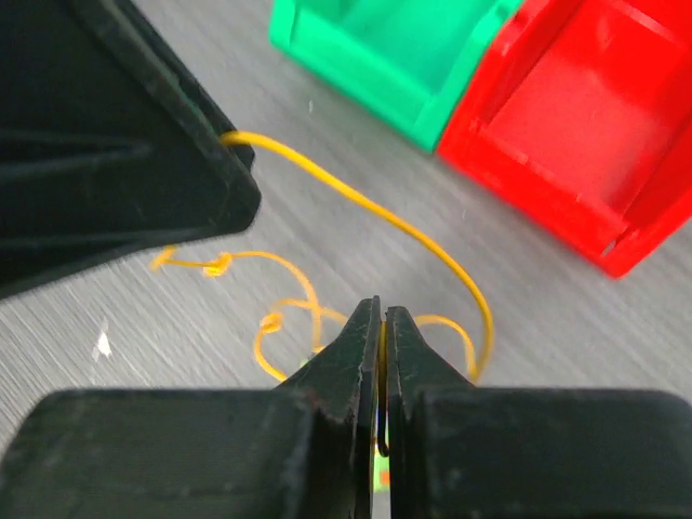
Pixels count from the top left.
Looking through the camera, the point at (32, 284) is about 0.088 meters away.
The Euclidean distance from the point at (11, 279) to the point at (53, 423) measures 0.063 meters.
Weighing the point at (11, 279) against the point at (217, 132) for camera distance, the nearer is the point at (11, 279).
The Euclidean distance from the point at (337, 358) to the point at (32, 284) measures 0.057 meters.
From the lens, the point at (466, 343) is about 0.259 meters away.
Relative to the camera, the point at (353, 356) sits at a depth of 0.098 meters.
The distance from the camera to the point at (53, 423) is 0.035 meters.
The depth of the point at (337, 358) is 0.097 meters.
